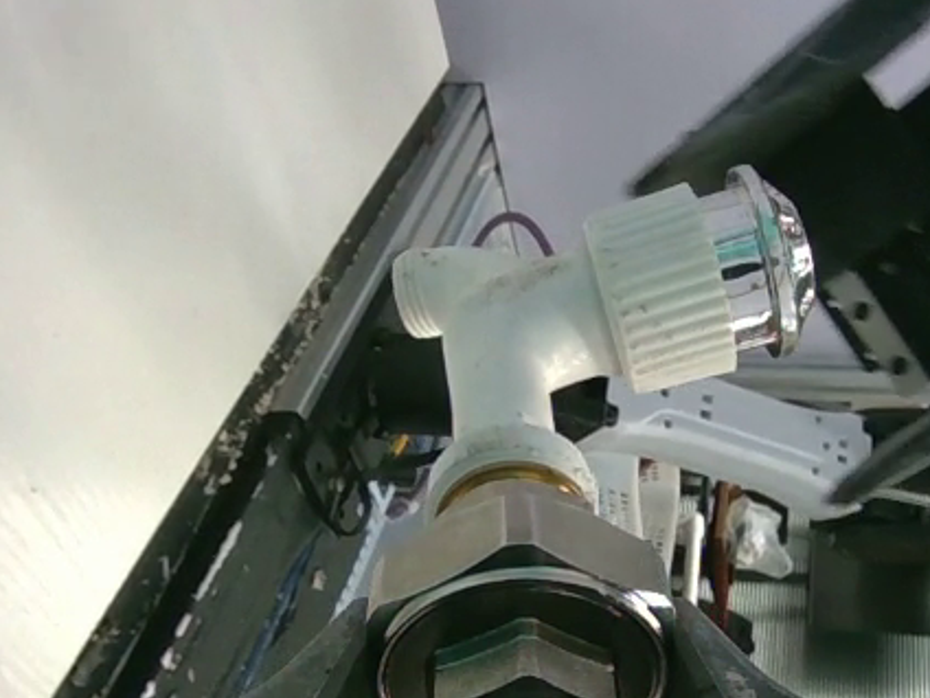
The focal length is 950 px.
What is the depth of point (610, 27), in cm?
69.8
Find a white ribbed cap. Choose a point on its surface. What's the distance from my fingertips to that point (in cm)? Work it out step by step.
Where the fingertips would meet: pixel (524, 605), depth ≈ 14.9 cm
White ribbed cap: pixel (648, 235), depth ≈ 18.3 cm
Ahead = object depth - fingertip depth = 18.3 - 14.9 = 3.4 cm
Right of the fingertips ≈ 2.3 cm
Down from the fingertips ≈ -6.7 cm
Distance = √(ahead² + right² + down²) = √(3.4² + 2.3² + (-6.7)²) = 7.9 cm
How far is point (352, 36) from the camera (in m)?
0.55
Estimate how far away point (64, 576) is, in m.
0.36
